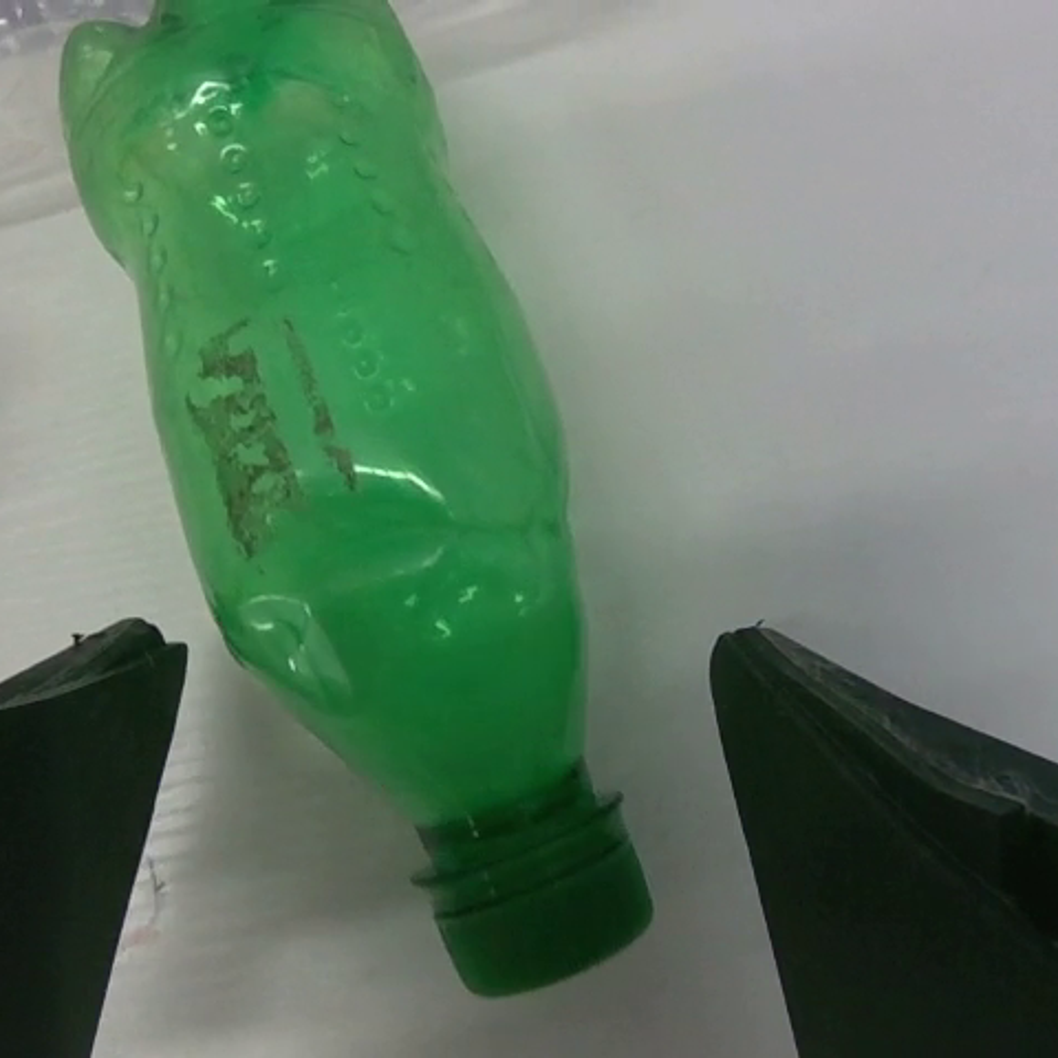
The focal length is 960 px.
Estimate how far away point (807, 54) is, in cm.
20.3
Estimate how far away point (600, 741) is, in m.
0.172
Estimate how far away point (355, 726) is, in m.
0.126
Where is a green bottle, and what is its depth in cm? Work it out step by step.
Position in the image: (349, 384)
Edges: (191, 543), (559, 429)
Apparent size = √((559 - 191)² + (543 - 429)²) = 385 px
Physical size ≈ 5.4 cm
Distance from the camera = focal length × physical size / apparent size = 960 × 5.4 / 385 = 13.5 cm
